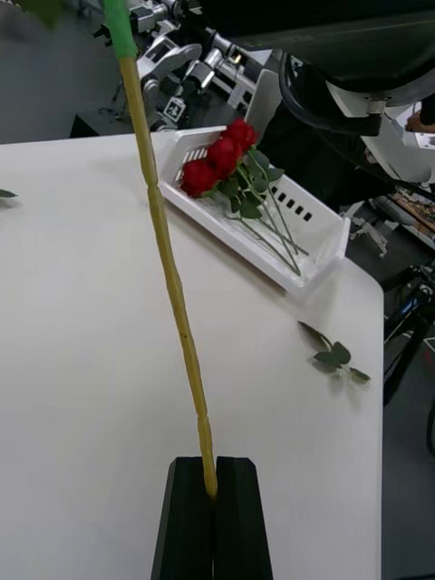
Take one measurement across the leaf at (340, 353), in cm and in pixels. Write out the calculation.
Real size ≈ 3.6 cm
Edge pixels: (332, 345), (348, 361)
Size in the image = sqrt((348 - 332)^2 + (361 - 345)^2) = 23 px
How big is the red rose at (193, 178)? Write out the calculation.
Real size ≈ 7.2 cm
Edge pixels: (181, 187), (211, 167)
Size in the image = sqrt((211 - 181)^2 + (187 - 167)^2) = 36 px
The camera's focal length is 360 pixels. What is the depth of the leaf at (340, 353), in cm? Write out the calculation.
Distance = focal length * real size / size in the image = 360 * 3.6 / 23 = 56.3 cm
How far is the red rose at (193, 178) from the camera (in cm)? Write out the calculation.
Distance = focal length * real size / size in the image = 360 * 7.2 / 36 = 72.0 cm
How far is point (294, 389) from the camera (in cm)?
48.9
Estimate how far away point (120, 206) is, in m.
0.588
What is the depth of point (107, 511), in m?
0.277
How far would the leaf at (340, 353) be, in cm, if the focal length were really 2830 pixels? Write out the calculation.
Distance = focal length * real size / size in the image = 2830 * 3.6 / 23 = 443.0 cm
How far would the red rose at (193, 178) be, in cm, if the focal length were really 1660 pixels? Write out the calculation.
Distance = focal length * real size / size in the image = 1660 * 7.2 / 36 = 332.0 cm
